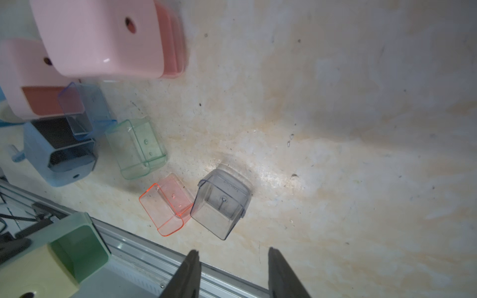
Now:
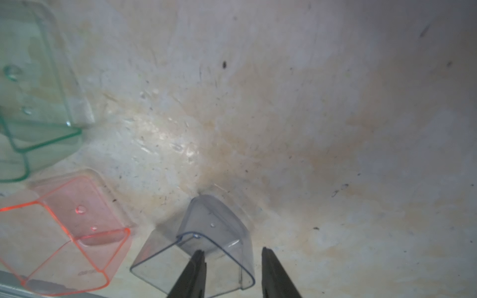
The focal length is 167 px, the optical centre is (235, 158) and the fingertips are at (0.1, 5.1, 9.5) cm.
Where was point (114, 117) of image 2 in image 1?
[173, 145]
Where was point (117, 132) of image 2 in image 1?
[176, 151]
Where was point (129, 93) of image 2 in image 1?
[175, 132]
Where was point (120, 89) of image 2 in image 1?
[172, 132]
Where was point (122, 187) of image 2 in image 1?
[184, 178]
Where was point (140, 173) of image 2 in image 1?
[189, 168]
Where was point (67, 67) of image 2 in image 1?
[157, 132]
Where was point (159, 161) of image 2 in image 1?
[193, 159]
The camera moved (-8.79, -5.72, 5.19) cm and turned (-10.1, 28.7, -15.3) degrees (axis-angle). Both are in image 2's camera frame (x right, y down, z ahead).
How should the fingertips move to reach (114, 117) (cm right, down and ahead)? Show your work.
Same point in image 1: (173, 145)
Lens distortion: small
Corrected for the turn = (173, 145) rotated by (10.1, -28.7, 15.3) degrees = (51, 63)
Disparity in x = 51 − 114 = -63 px
Pixels from centre = 51 − 235 = -184 px
Depth = (focal length × move right − pixels from centre × move ahead) / disparity = (167 × (-8.79) − (-184) × 5.19) / (-63) = (-1467.93 − (-954.96)) / (-63) = -512.97 / (-63) = 8.1 cm
Right of the camera = (x − centre x) × depth / focal length = (114 − 235) × 8.1 / 167 = -5.9 cm
Down from the camera = (y − centre y) × depth / focal length = (117 − 158) × 8.1 / 167 = -2.0 cm
Offset = (right, down, depth) − fingertips = (-5.9, -2.0, 8.1) − (0.1, 5.1, 9.5) = (-6.0, -7.1, -1.4) cm
Would closing now pinch that exact spot? no
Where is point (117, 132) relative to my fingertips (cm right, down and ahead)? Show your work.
Same point in image 1: (176, 151)
Lens distortion: small
Corrected for the turn = (176, 151) rotated by (10.1, -28.7, 15.3) degrees = (56, 74)
Disparity in x = 56 − 117 = -61 px
Pixels from centre = 56 − 235 = -179 px
Depth = (focal length × move right − pixels from centre × move ahead) / disparity = (167 × (-8.79) − (-179) × 5.19) / (-61) = (-1467.93 − (-929.01)) / (-61) = -538.92 / (-61) = 8.8 cm
Right of the camera = (x − centre x) × depth / focal length = (117 − 235) × 8.8 / 167 = -6.2 cm
Down from the camera = (y − centre y) × depth / focal length = (132 − 158) × 8.8 / 167 = -1.4 cm
Offset = (right, down, depth) − fingertips = (-6.2, -1.4, 8.8) − (0.1, 5.1, 9.5) = (-6.3, -6.5, -0.7) cm
Would closing now pinch that exact spot? no
